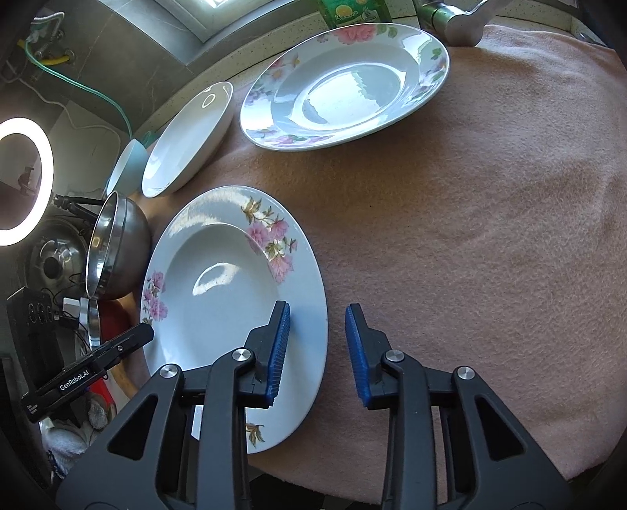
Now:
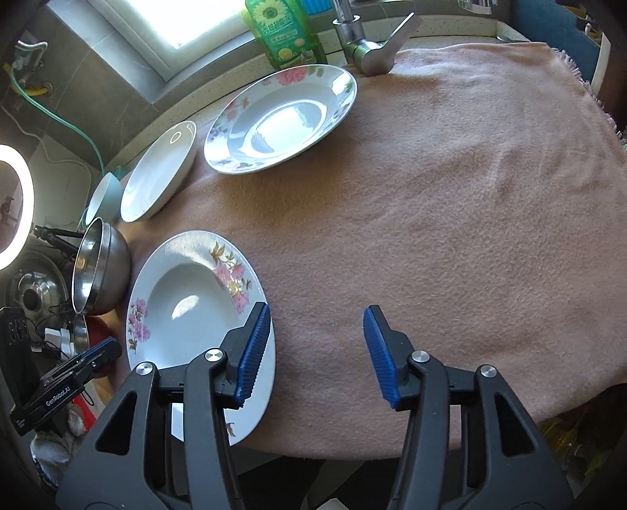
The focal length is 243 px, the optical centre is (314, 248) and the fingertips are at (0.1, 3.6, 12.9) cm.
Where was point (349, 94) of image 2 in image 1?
[438, 62]
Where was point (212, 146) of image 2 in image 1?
[251, 111]
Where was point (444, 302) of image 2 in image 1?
[528, 363]
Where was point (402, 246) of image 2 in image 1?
[499, 284]
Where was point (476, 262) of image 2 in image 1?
[570, 316]
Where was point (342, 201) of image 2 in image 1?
[428, 206]
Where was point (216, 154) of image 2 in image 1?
[255, 122]
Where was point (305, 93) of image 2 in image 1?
[373, 54]
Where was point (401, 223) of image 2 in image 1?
[501, 252]
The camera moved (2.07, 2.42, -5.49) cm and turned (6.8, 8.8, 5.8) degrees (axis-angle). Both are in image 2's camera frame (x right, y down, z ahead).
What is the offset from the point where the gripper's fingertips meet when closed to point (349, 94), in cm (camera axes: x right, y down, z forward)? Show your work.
Match in image 1: (438, 62)
Lens distortion: too large to triangulate
Depth by eye ≈ 19.4 cm
Right of the camera ≈ 3.3 cm
Down from the camera ≈ -14.5 cm
From the fingertips = (right, down, depth) - fingertips = (3.3, -14.5, 19.4) - (0.1, 3.6, 12.9) = (3.2, -18.1, 6.5) cm
Between the fingers? no
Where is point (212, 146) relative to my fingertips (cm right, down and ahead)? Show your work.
Match in image 1: (251, 111)
Lens distortion: too large to triangulate
Depth by eye ≈ 23.9 cm
Right of the camera ≈ -11.5 cm
Down from the camera ≈ -11.4 cm
From the fingertips = (right, down, depth) - fingertips = (-11.5, -11.4, 23.9) - (0.1, 3.6, 12.9) = (-11.6, -15.0, 11.0) cm
Between the fingers? no
